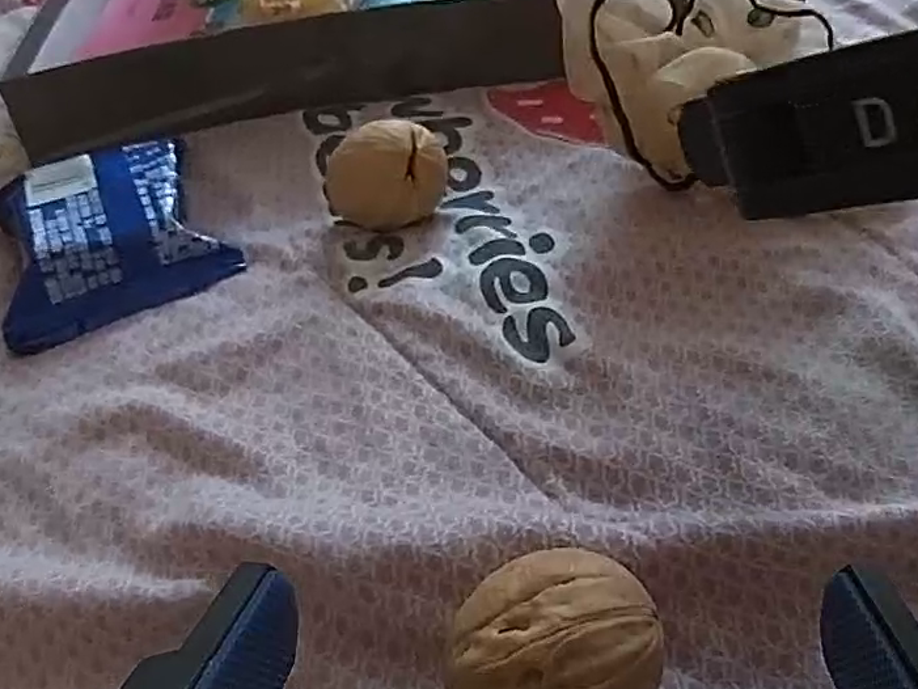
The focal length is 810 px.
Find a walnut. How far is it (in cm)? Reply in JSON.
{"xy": [557, 652], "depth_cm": 11.2}
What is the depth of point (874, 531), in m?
0.147
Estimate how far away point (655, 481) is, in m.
0.157
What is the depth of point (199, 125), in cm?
25.8
